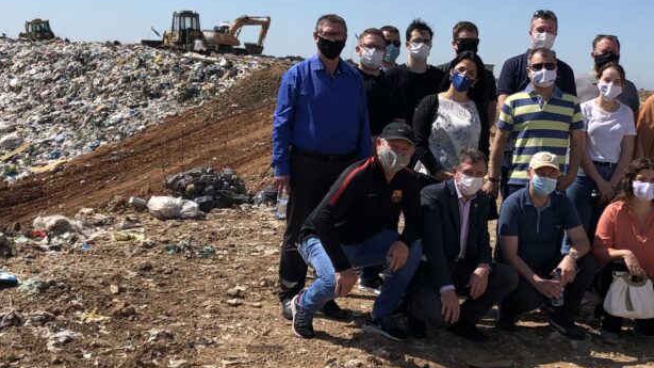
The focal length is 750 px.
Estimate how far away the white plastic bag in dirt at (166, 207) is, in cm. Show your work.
Endpoints: (147, 207), (181, 207)
Real span ~ 36.4 cm
Span in pixels = 181 - 147 = 34 px
Distance from the camera = focal length * real span / span in pixels = 750 * 36.4 / 34 = 802.9 cm
